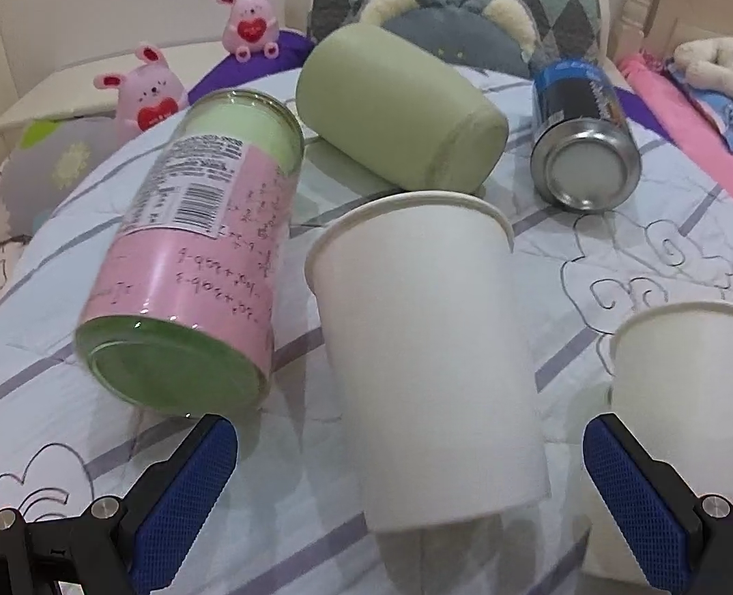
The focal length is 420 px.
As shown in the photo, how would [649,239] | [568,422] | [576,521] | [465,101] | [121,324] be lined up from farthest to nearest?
[649,239]
[465,101]
[568,422]
[576,521]
[121,324]

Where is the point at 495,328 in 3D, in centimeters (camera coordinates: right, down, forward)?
(3.4, 0.8, 10.9)

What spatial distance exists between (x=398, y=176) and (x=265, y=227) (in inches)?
3.65

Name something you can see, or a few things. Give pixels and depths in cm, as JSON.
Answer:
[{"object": "white paper cup", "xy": [430, 354], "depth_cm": 10.4}, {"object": "pink-and-green can", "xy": [192, 258], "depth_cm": 11.1}, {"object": "blue can", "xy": [584, 142], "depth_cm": 18.6}, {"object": "pale green cup", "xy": [403, 122], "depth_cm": 19.0}]

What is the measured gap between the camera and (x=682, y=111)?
2.249 ft

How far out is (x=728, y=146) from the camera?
1.962 ft

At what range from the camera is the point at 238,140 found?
14.9 centimetres

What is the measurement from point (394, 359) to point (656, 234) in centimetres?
20.7

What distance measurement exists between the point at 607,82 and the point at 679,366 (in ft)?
0.686

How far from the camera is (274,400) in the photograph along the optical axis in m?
0.149

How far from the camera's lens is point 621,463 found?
7.8 cm

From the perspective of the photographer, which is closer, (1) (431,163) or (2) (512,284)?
(2) (512,284)

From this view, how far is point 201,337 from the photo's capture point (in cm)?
10.3

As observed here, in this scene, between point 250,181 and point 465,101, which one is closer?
point 250,181

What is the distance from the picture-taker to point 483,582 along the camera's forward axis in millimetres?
109

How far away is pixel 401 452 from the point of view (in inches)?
3.80

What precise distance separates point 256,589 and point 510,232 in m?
0.144

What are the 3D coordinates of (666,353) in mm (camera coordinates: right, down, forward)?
(92, 18, 105)
